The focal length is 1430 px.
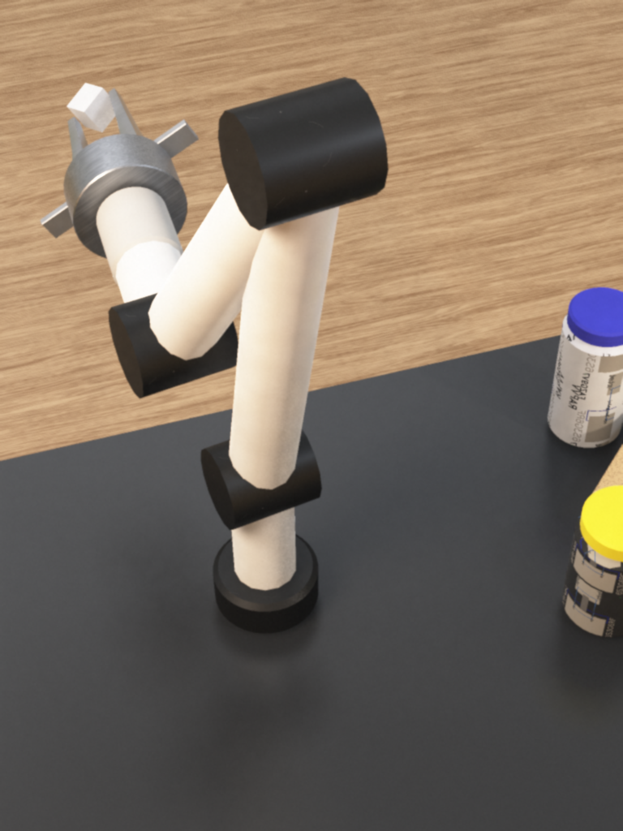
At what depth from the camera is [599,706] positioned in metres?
1.00

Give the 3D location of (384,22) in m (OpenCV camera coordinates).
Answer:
(0.150, -0.800, 2.920)

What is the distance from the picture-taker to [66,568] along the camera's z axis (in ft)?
3.56

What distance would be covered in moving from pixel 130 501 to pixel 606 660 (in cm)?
38.5

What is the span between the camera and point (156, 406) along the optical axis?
2.18 m

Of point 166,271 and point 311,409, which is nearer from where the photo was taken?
point 166,271

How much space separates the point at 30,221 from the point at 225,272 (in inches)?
70.94

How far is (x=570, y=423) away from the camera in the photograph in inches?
45.07

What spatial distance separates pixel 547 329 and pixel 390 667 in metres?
1.35

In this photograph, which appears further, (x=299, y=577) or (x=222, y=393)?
(x=222, y=393)

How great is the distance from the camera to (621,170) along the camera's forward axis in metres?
2.57

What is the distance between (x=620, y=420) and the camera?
1.15m

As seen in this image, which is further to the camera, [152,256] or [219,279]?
[152,256]

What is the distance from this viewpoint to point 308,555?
1048mm

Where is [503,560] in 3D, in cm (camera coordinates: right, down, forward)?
(14.6, 11.0, 108.8)

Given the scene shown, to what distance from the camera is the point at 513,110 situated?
2704 millimetres

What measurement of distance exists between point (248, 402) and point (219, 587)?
221 mm
